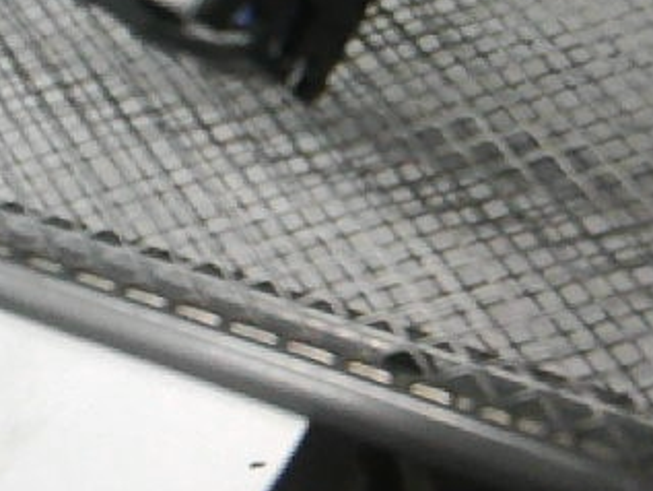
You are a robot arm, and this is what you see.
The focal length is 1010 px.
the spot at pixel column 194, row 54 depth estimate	3.6 in
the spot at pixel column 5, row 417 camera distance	8.8 in
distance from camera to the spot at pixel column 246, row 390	4.4 in
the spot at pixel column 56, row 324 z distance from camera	4.7 in
